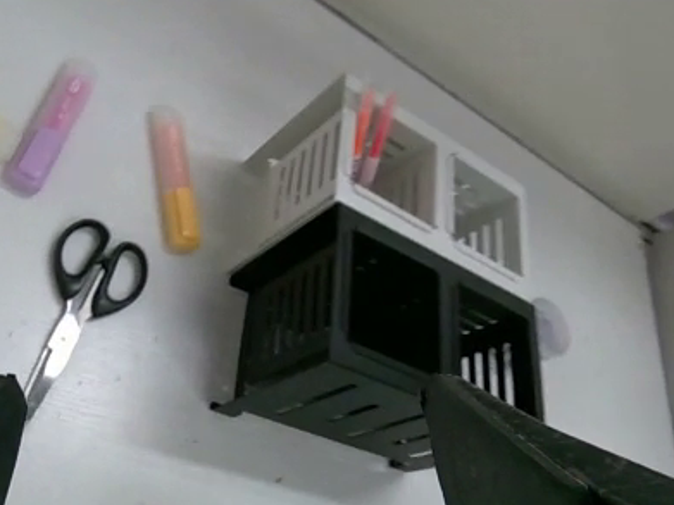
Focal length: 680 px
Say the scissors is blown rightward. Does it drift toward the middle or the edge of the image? The middle
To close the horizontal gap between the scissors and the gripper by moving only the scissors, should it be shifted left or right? Right
